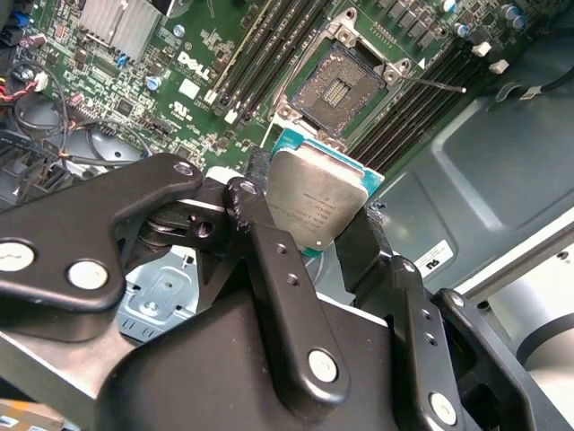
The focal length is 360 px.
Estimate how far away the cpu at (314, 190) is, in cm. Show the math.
Physical size ≈ 4.3 cm
Endpoints: (271, 154), (350, 220)
Size in pixels = sqrt((350 - 271)^2 + (220 - 154)^2) = 103 px
Distance = focal length * physical size / size in pixels = 360 * 4.3 / 103 = 15.0 cm
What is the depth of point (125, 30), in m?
0.250
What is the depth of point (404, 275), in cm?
11.1
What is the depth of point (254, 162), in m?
0.135
